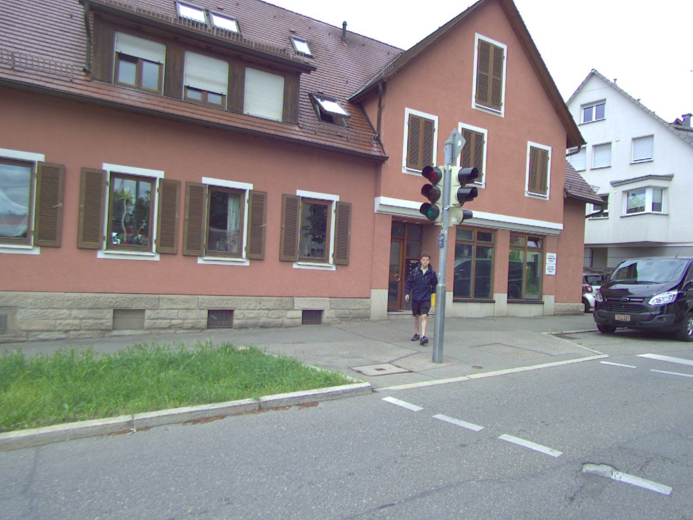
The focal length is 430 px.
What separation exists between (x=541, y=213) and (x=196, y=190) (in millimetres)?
11046

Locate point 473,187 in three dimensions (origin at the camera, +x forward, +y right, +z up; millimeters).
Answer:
(12885, 3746, 2073)

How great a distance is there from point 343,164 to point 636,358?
722 centimetres

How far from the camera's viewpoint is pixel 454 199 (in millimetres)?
6969

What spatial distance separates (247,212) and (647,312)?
9.40 metres

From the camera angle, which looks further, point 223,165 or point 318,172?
point 318,172

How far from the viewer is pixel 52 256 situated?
780cm

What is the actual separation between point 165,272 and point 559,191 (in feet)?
42.1

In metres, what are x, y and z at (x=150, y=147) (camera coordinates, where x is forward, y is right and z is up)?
(8.66, -4.05, 2.24)

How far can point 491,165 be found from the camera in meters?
13.3

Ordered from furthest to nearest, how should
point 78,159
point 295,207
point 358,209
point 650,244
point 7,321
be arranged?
1. point 650,244
2. point 358,209
3. point 295,207
4. point 78,159
5. point 7,321

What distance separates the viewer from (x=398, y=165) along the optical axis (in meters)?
11.5

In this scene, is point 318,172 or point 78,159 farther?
point 318,172

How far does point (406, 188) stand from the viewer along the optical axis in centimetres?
1165

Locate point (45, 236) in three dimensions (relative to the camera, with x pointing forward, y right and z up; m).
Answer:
(7.71, -5.61, 0.43)

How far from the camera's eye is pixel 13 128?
7.46 metres

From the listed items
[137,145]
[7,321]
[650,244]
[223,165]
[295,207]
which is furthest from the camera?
[650,244]

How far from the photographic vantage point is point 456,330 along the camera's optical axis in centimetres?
958

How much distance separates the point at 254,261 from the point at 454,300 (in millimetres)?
6229

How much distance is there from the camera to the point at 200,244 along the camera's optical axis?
30.1 feet

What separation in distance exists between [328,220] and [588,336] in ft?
21.4

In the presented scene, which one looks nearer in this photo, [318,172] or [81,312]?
[81,312]

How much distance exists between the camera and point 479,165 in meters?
13.0
